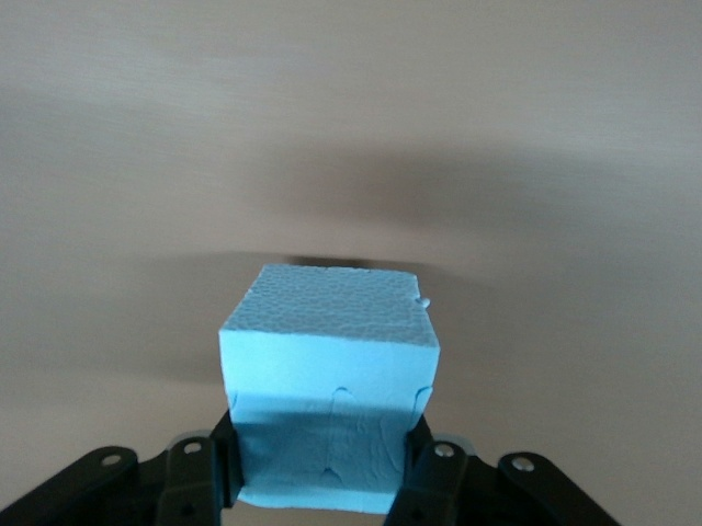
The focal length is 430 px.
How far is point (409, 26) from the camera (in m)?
0.159
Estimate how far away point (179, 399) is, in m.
0.201
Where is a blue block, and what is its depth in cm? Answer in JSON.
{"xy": [330, 350], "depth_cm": 11.5}
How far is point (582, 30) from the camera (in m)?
0.162
